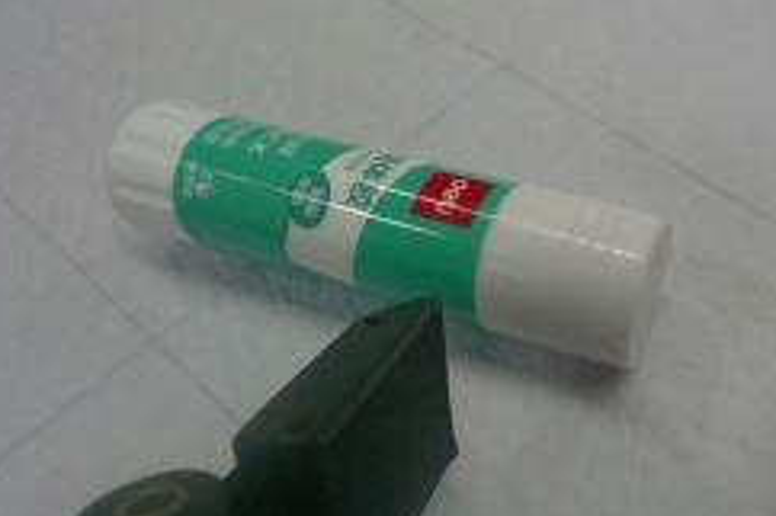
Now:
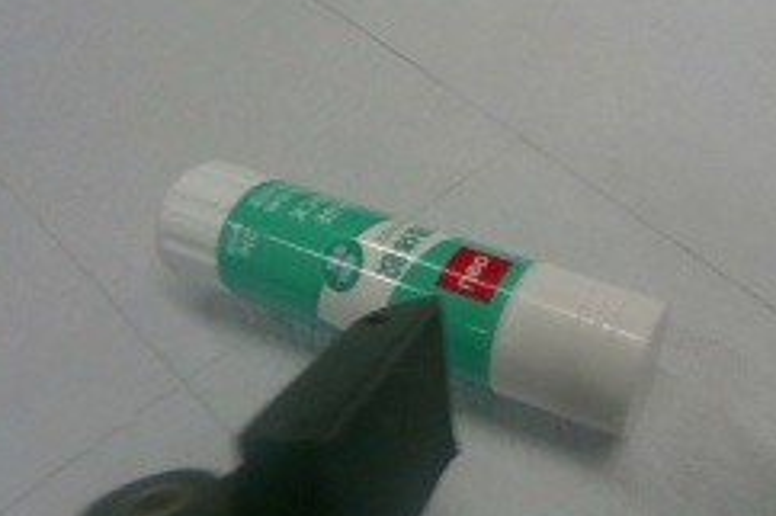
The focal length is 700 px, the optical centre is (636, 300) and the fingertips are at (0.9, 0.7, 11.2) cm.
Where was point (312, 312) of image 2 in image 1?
[281, 254]
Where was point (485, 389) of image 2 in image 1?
[474, 326]
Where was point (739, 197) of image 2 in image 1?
[741, 112]
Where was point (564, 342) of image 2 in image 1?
[555, 267]
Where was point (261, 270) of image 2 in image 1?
[221, 212]
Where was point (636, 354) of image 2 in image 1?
[634, 274]
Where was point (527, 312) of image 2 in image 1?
[511, 236]
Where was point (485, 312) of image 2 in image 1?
[466, 239]
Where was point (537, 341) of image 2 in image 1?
[524, 267]
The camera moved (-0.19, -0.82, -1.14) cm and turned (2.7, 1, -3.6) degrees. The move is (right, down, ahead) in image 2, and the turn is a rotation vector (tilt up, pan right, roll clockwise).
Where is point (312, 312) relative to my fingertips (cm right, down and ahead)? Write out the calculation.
Match in image 1: (281, 254)
Lens distortion: small
Without the rotation = (281, 254) rotated by (-2.7, -1, 3.6) degrees = (269, 264)
Parallax in y = 264 - 312 = -48 px
Pixels from centre = 264 - 300 = -36 px
Depth = (focal length × move down - pixels from centre × move ahead) / parallax = (700 × (-0.82) - (-36) × (-1.14)) / (-48) = (-574 - 41.04) / (-48) = -615.04 / (-48) = 12.8 cm
Right of the camera = (x - centre x) × depth / focal length = (312 - 636) × 12.8 / 700 = -5.9 cm
Down from the camera = (y - centre y) × depth / focal length = (312 - 300) × 12.8 / 700 = 0.2 cm
Offset = (right, down, depth) - fingertips = (-5.9, 0.2, 12.8) - (0.9, 0.7, 11.2) = (-6.8, -0.5, 1.6) cm
Would the fingertips close on that exact spot? no
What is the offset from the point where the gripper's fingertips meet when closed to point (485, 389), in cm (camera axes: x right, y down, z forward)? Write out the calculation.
Match in image 1: (474, 326)
Lens distortion: small
Without the rotation = (474, 326) rotated by (-2.7, -1, 3.6) degrees = (458, 349)
Parallax in y = 349 - 389 = -40 px
Pixels from centre = 349 - 300 = 49 px
Depth = (focal length × move down - pixels from centre × move ahead) / parallax = (700 × (-0.82) - 49 × (-1.14)) / (-40) = (-574 - (-55.86)) / (-40) = -518.14 / (-40) = 13.0 cm
Right of the camera = (x - centre x) × depth / focal length = (485 - 636) × 13.0 / 700 = -2.8 cm
Down from the camera = (y - centre y) × depth / focal length = (389 - 300) × 13.0 / 700 = 1.7 cm
Offset = (right, down, depth) - fingertips = (-2.8, 1.7, 13.0) - (0.9, 0.7, 11.2) = (-3.7, 1.0, 1.8) cm
Would the fingertips close on that exact spot? maybe
